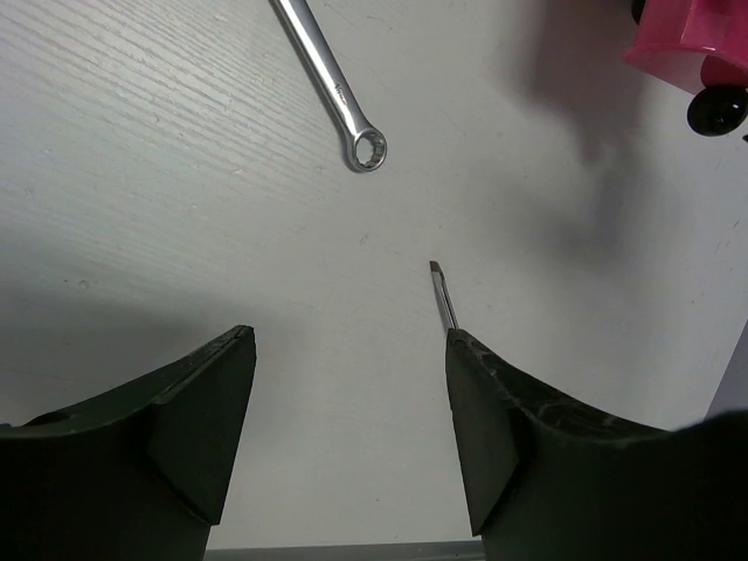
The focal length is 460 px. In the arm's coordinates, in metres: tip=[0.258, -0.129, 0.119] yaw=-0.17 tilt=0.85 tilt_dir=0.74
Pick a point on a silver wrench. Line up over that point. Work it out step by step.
Silver wrench: pixel (333, 82)
Spot straight below the gripper: (238, 276)
Error right in the picture ~ 0.052 m
Error up in the picture ~ 0.095 m
Picture right, in the arm's axes = (cos(yaw), sin(yaw)) = (cos(-0.17), sin(-0.17)) = (0.986, -0.169)
Picture up, in the arm's axes = (-sin(yaw), cos(yaw)) = (0.169, 0.986)
Move = error right * picture right + error up * picture up = 0.052 * (0.986, -0.169) + 0.095 * (0.169, 0.986) = (0.067, 0.085) m
Target = tip + move = (0.258, -0.129) + (0.067, 0.085) = (0.325, -0.044) m
Distance to move = sqrt(0.067**2 + 0.085**2) = 0.108 m
Lined up before moving (within 0.02 m)? 0.108 >= 0.02, so no
